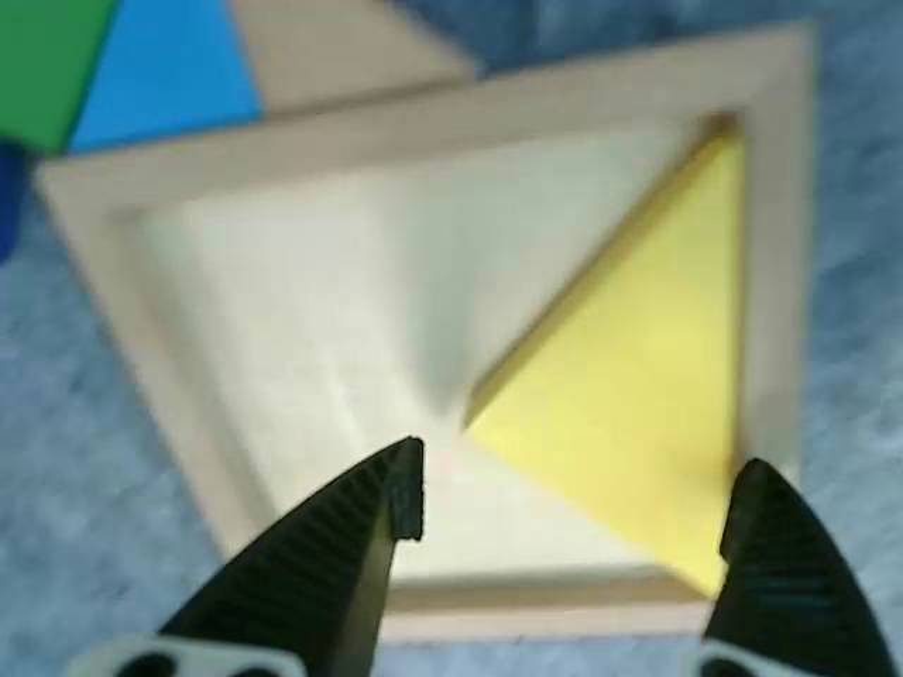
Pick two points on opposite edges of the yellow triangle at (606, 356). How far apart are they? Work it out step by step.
Physical size ≈ 3.8 cm
Edges: (516, 350), (736, 367)
Size in pixels = √((736 - 516)² + (367 - 350)²) = 221 px
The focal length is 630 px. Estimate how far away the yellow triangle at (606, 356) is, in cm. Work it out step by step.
Depth = focal length × physical size / size in pixels = 630 × 3.8 / 221 = 10.8 cm
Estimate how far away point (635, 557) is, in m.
0.14
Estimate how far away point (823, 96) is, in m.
0.10
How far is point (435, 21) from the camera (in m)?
0.10
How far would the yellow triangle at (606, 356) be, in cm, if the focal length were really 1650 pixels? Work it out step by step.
Depth = focal length × physical size / size in pixels = 1650 × 3.8 / 221 = 28.4 cm
